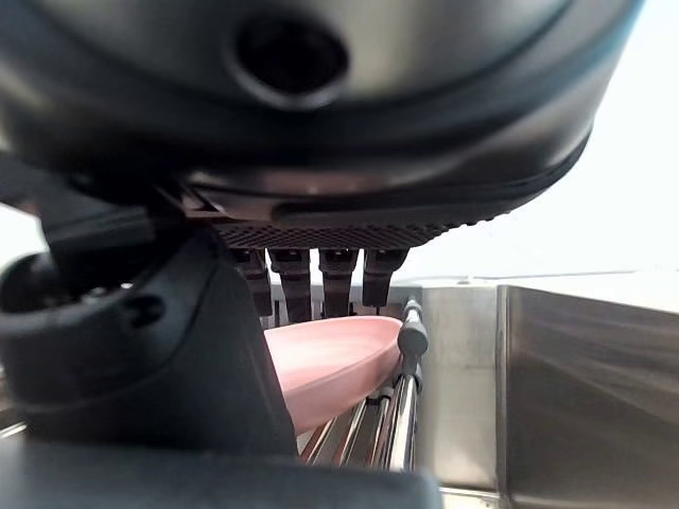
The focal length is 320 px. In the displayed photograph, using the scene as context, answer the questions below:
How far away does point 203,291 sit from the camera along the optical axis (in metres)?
0.058

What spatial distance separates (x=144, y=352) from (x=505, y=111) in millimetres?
68

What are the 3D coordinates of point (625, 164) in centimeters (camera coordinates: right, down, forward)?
(35.9, -12.7, 39.7)

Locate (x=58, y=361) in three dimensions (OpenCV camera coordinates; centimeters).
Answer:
(-4.0, 1.4, 4.5)

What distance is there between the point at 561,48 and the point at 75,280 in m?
0.082

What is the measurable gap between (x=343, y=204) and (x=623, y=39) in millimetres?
49

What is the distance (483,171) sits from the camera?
0.060m

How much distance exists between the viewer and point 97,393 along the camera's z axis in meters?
0.047

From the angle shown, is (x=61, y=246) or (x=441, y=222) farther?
(x=441, y=222)

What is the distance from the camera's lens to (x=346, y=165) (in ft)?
0.182

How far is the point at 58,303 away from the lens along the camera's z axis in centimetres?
5.0

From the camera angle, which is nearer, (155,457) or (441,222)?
(155,457)

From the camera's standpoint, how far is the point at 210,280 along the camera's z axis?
6.0 cm

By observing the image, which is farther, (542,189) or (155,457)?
(542,189)

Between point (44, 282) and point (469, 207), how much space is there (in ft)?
0.256

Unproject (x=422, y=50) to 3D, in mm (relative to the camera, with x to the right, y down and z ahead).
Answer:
(12, -30, 44)

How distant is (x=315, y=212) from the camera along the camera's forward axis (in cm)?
6.3

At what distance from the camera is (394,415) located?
115 millimetres

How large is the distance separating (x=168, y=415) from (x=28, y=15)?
0.058m

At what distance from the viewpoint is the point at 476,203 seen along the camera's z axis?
66 mm

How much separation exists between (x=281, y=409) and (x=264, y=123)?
6.1cm
